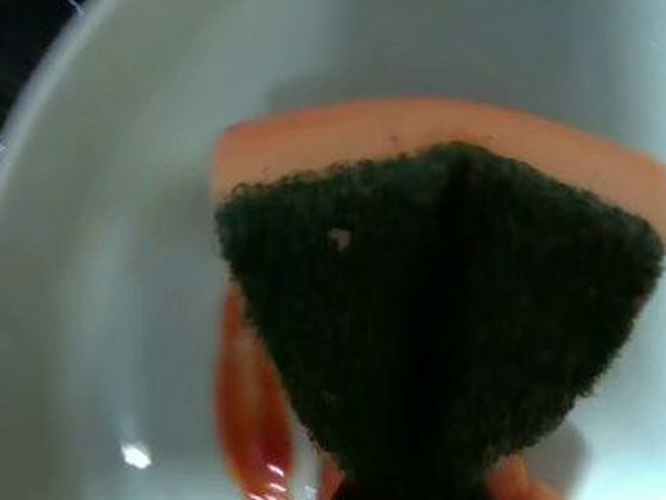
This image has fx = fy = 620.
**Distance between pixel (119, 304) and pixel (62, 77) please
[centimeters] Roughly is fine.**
4

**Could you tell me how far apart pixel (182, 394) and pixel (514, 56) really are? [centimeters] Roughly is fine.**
8

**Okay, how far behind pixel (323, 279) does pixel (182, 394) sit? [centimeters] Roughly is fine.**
4

